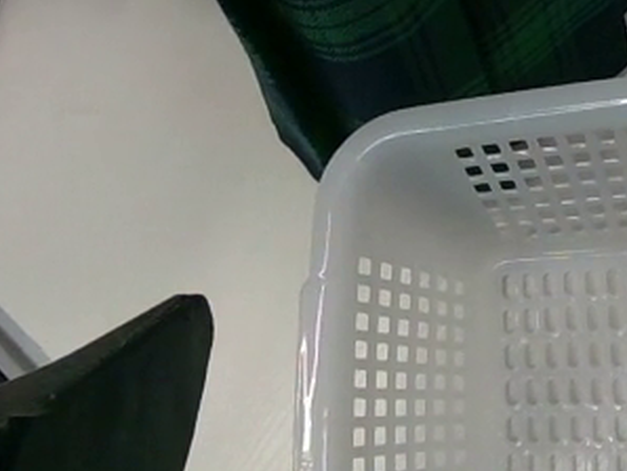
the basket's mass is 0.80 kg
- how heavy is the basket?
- the basket's mass is 0.80 kg.
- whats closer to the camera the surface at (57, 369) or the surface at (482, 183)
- the surface at (57, 369)
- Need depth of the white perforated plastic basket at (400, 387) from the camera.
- roughly 32.0 centimeters
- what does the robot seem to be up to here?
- it looks like it may be putting some fabric into a container or taking it out, though one photo can't say for sure.
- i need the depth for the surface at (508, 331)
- roughly 36.6 centimeters
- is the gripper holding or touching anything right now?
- nothing that i can see
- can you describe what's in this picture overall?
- a white plastic basket with rows of small holes sits on a pale surface and runs off the right side of the view. some dark green and navy patterned fabric is bunched up at the top, next to the basket. a dark gripper finger pokes in from the lower left.
